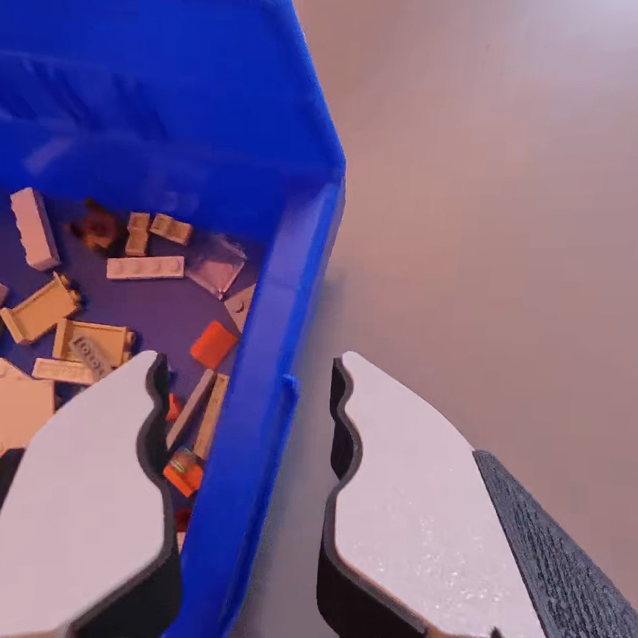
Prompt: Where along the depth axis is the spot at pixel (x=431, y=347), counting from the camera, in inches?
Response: 7.3 in from the camera.

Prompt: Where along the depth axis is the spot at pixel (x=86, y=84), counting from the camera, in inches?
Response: 5.3 in from the camera.

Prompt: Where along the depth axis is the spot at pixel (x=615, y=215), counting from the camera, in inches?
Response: 7.6 in from the camera.

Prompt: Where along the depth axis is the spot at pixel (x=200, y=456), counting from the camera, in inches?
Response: 6.9 in from the camera.

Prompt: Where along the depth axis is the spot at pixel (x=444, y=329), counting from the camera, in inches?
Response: 7.4 in from the camera.

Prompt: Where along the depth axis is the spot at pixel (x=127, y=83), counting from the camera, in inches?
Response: 5.2 in from the camera.

